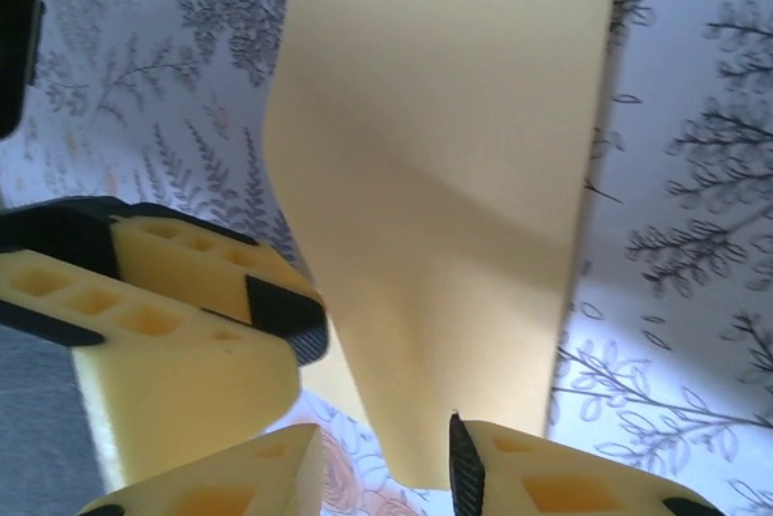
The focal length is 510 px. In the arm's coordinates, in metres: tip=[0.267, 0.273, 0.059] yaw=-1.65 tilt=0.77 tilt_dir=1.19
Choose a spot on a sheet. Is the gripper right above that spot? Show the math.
Sheet: pixel (458, 133)
Where the gripper would land: (519, 358)
Offset right in the image ≈ -0.017 m
Offset up in the image ≈ 0.055 m
Image right, in the arm's axes = (cos(yaw), sin(yaw)) = (cos(-1.65), sin(-1.65)) = (-0.079, -0.997)
Image up, in the arm's axes = (-sin(yaw), cos(yaw)) = (0.997, -0.079)
Move = offset right × image right + offset up × image up = -0.017 × (-0.079, -0.997) + 0.055 × (0.997, -0.079) = (0.056, 0.013) m
Target = tip + move = (0.267, 0.273) + (0.056, 0.013) = (0.323, 0.286) m
Distance to move = √(0.056² + 0.013²) = 0.057 m
Lined up (within 0.02 m)? 0.057 ≥ 0.02, so no
